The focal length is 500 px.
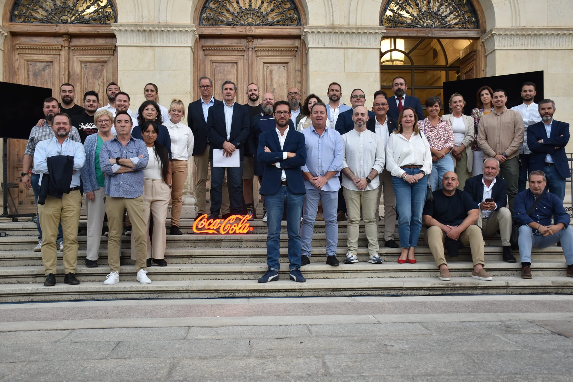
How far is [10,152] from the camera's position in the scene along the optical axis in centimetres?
1118

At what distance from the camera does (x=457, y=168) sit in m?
8.51

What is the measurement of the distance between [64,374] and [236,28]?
955 cm

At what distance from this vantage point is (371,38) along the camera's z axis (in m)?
11.2

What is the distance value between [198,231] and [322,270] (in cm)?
215

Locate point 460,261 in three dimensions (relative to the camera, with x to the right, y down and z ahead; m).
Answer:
(2.61, 1.05, 7.46)

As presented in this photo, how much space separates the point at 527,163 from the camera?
27.4 feet

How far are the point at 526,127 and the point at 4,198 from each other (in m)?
9.41

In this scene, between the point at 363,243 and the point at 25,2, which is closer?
the point at 363,243

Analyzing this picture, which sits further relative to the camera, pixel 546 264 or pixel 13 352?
pixel 546 264

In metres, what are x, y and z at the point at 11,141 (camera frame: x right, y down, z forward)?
(-6.17, -1.12, 11.23)

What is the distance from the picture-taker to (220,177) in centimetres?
816

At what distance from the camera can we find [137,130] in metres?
7.29

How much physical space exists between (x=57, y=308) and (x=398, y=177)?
486 centimetres

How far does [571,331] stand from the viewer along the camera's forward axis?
15.5ft

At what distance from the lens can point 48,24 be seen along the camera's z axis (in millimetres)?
11558

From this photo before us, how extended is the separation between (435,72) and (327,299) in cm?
890

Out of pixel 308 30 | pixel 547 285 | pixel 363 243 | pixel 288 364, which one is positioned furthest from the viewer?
pixel 308 30

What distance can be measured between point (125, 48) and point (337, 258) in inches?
273

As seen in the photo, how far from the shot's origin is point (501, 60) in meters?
11.5

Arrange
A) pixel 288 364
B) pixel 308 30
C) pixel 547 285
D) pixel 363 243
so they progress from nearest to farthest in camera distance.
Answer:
pixel 288 364, pixel 547 285, pixel 363 243, pixel 308 30

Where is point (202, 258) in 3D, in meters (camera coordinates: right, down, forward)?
(-1.24, 1.00, 7.39)

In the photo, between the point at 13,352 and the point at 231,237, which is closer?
the point at 13,352
